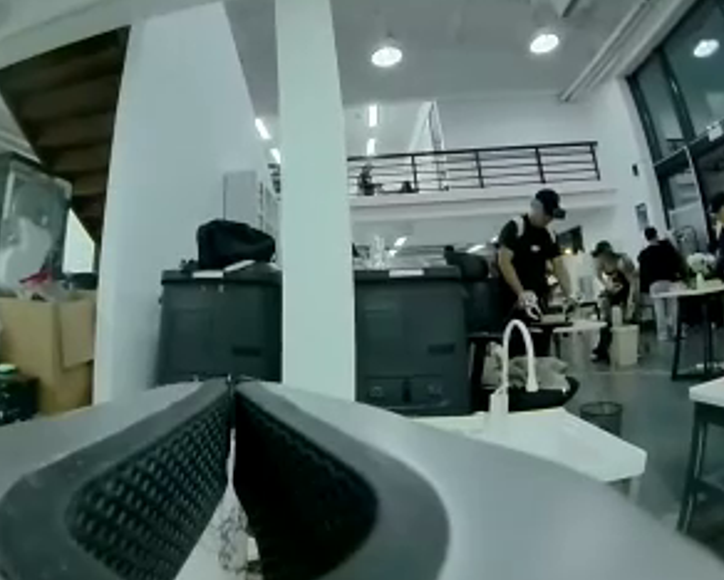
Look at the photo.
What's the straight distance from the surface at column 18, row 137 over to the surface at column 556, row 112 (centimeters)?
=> Best guess: 845.6 cm.
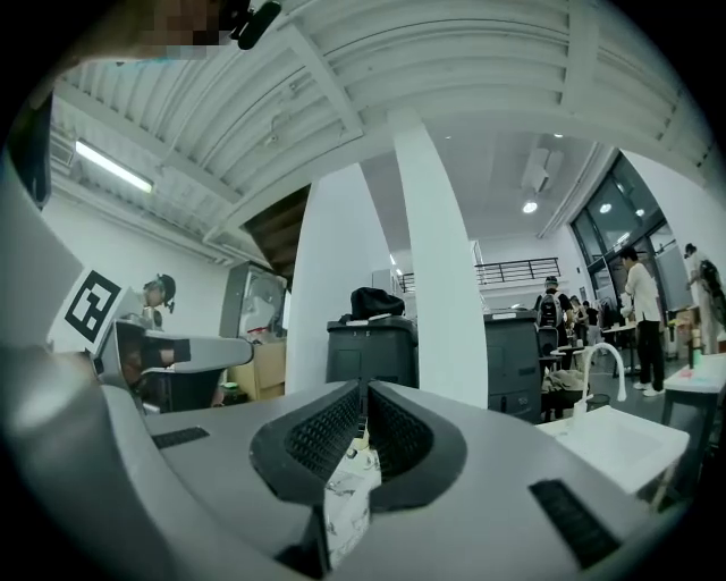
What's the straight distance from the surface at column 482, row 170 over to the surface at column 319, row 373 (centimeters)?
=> Best guess: 508.2 cm.
